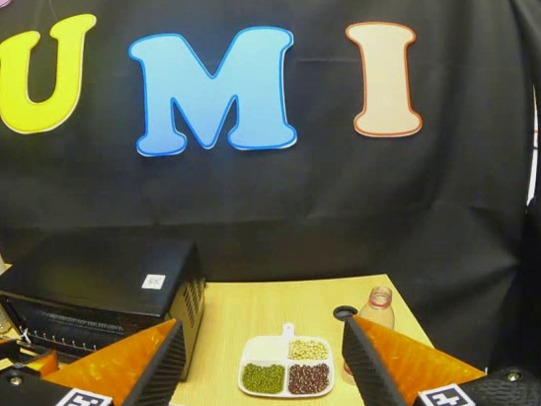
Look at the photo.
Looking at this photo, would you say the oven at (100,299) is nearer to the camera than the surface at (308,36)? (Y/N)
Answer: Y
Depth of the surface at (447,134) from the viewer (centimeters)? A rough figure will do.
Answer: Somewhere near 62 cm.
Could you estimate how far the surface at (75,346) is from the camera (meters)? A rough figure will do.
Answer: 0.41 m from the camera.
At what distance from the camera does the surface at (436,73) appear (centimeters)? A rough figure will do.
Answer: Maybe 58 cm.
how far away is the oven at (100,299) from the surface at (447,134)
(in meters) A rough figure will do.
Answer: Looks like 0.76 m.
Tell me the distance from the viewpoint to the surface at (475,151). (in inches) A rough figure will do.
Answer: Around 24 in.
